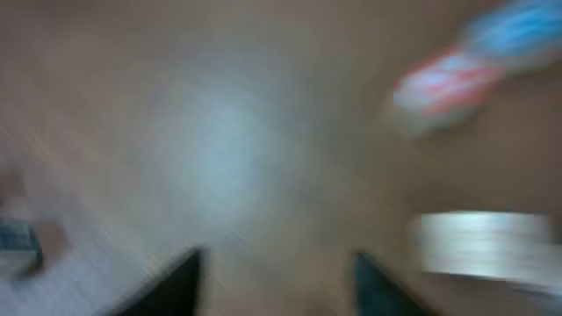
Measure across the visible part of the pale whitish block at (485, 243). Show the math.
Actual span ≈ 3.4 cm
Endpoints: (484, 277), (487, 213)
Span in the image = √((487 - 484)² + (277 - 213)²) = 64 px
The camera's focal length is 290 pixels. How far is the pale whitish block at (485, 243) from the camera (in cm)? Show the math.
Depth = focal length · actual span / span in the image = 290 · 3.4 / 64 = 15.4 cm
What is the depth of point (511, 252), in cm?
14.5
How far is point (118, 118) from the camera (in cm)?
24.7
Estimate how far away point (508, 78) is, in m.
0.20
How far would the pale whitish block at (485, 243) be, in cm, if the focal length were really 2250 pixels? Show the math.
Depth = focal length · actual span / span in the image = 2250 · 3.4 / 64 = 119.5 cm
